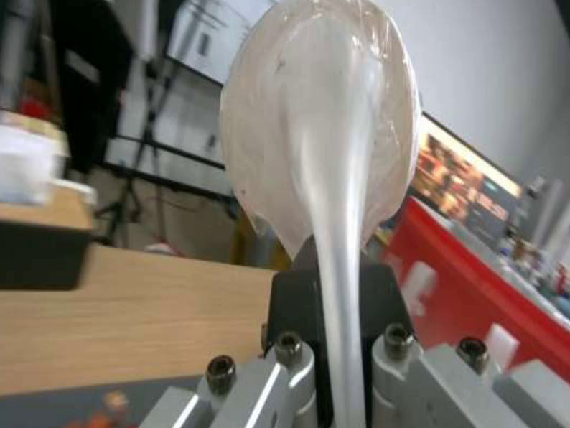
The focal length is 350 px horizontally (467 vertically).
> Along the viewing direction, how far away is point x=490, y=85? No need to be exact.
Roughly 13 feet.
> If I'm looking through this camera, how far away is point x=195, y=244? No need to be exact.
Roughly 7 feet.
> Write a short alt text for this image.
Close-up of a robot gripper holding a plastic-wrapped metal utensil in a workspace.
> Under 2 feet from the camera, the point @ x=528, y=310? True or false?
True.
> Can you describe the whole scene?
A grey and black gripper grasps a silvery utensil with a plastic-wrapped head, seen close up. Behind it are a light wooden tabletop, a red bin-like object on the right and a lit screen. A black tripod-like stand and pale walls fill the blurry background.
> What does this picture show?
A robot gripper holds a shiny metal utensil, its broad end covered in clear plastic, above a wooden surface in a cluttered room.
